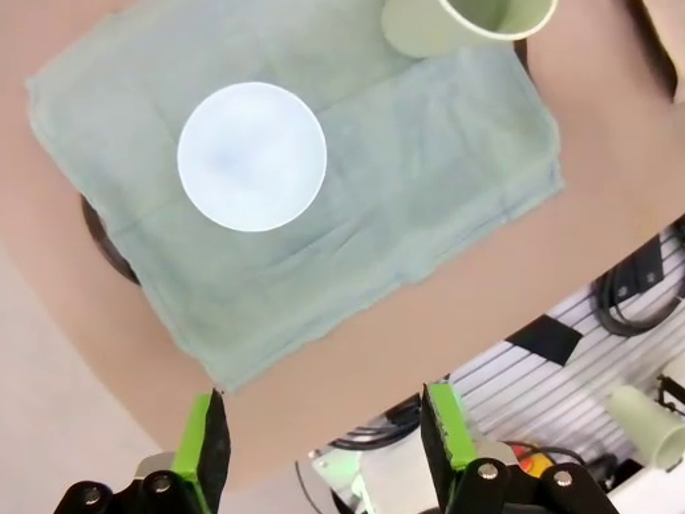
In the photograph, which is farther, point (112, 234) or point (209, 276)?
point (209, 276)

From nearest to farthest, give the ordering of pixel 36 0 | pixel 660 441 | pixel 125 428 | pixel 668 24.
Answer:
pixel 36 0, pixel 668 24, pixel 660 441, pixel 125 428

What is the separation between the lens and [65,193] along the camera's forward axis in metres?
0.401

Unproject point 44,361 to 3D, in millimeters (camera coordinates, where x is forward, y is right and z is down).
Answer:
(1299, -944, 320)

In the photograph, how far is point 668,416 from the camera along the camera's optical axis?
1.953ft

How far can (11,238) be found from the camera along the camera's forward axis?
404 mm

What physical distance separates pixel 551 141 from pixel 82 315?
1.594 ft

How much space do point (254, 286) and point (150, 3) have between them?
27.7 centimetres

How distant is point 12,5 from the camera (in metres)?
0.343

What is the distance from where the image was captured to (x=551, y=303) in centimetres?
49.3

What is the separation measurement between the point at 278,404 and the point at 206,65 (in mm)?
338

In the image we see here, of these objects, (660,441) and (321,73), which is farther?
(660,441)

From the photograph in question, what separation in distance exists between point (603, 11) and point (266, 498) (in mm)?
1699

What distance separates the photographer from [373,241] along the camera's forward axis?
1.441ft

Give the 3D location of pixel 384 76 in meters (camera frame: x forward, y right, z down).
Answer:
(0.405, 0.036, -0.159)

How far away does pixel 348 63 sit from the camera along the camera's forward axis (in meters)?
0.398

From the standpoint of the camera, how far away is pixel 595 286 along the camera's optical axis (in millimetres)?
657

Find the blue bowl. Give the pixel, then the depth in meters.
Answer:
(251, 156), 0.362 meters
